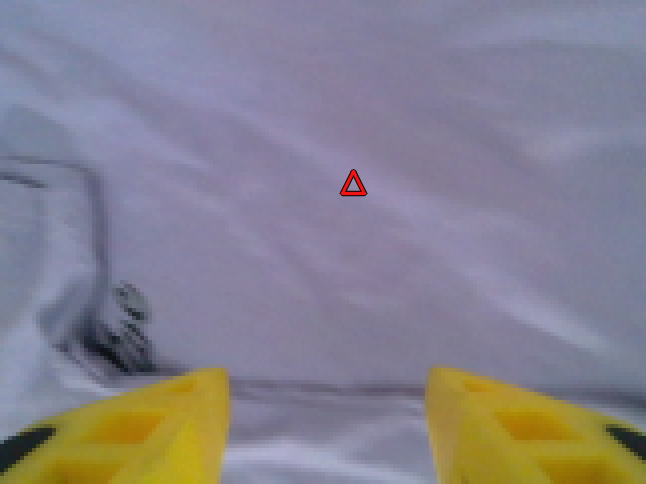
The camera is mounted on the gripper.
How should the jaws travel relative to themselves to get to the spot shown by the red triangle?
Right 1 centimetre, up 2 centimetres, forward 9 centimetres
